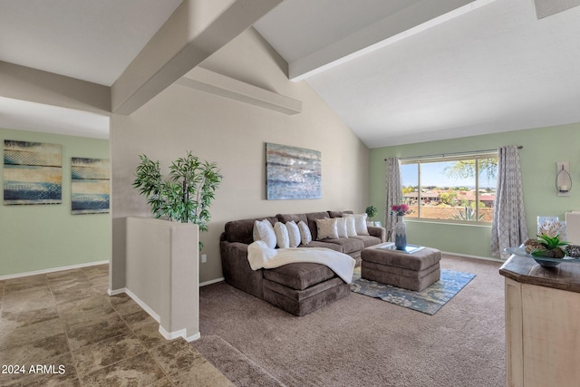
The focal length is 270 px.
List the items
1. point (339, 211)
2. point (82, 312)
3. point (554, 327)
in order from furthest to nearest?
1. point (339, 211)
2. point (82, 312)
3. point (554, 327)

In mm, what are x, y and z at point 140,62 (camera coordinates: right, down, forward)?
(-1406, -1232, 2512)

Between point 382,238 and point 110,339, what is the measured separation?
4.62 m

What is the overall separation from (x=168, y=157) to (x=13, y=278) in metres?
2.90

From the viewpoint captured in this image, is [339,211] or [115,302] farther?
[339,211]

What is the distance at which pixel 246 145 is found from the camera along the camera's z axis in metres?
4.42

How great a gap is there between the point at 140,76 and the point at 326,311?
2994 mm

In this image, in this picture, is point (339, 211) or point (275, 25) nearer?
point (275, 25)

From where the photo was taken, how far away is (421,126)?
5.71m

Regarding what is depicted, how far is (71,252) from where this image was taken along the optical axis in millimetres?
4367

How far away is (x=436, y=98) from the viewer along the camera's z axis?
4781mm

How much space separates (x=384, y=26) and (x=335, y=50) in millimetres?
798

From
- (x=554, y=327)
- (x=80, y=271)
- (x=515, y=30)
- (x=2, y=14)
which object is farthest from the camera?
(x=80, y=271)

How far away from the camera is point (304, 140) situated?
5359 millimetres

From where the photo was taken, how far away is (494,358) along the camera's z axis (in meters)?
2.11

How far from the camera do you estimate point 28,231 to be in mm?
4000

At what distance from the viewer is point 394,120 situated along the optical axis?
573 centimetres

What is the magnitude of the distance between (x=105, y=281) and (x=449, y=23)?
19.0 ft

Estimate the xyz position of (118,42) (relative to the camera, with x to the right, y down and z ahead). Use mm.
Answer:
(-1521, -1340, 2373)

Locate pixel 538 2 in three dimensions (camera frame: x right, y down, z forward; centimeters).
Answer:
(253, -195, 273)

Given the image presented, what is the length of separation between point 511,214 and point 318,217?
3482 millimetres

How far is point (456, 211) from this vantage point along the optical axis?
18.8 ft

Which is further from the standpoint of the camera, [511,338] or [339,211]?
[339,211]
